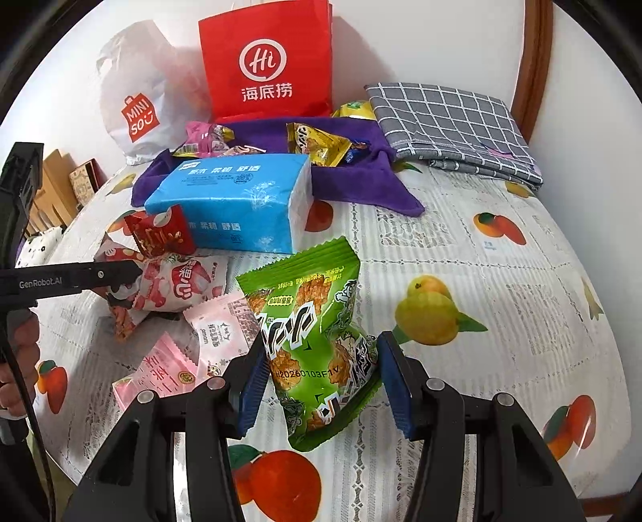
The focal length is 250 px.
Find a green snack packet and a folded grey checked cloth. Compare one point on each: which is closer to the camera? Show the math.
Green snack packet: pixel (317, 345), depth ≈ 8.1 cm
Folded grey checked cloth: pixel (454, 125), depth ≈ 35.9 cm
Comparison: 8.1 < 35.9
Answer: green snack packet
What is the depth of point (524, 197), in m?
0.299
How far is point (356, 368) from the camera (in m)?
0.090
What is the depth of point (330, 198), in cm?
26.4
